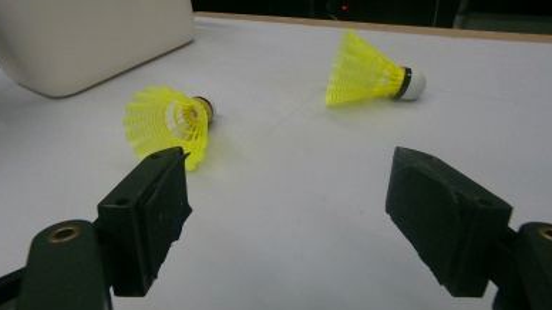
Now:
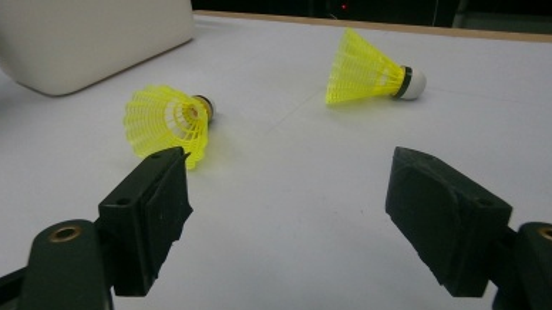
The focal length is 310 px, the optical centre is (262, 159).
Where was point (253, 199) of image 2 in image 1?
[253, 200]
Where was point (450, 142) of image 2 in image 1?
[450, 143]
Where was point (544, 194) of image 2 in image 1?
[544, 194]
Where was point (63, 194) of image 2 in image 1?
[63, 194]
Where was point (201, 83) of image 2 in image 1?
[201, 84]
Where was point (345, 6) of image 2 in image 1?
[345, 7]
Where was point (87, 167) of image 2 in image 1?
[88, 168]
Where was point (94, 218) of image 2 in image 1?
[93, 218]
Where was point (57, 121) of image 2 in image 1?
[58, 122]
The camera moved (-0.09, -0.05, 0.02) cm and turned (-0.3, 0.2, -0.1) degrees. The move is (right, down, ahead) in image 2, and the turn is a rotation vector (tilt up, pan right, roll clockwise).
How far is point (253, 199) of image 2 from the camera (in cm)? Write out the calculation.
Match in image 1: (253, 200)
Lens distortion: small
Without the rotation = (253, 200) rotated by (0.3, -0.2, 0.1) degrees = (252, 198)
Shift in x = 252 - 253 = -1 px, too small to triangulate
Depth ~ 19.7 cm
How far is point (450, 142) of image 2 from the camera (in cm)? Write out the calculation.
Match in image 1: (450, 143)
Lens distortion: small
Without the rotation = (450, 143) rotated by (0.3, -0.2, 0.1) degrees = (449, 142)
Shift in x = 449 - 450 = -1 px, too small to triangulate
Depth ~ 21.9 cm
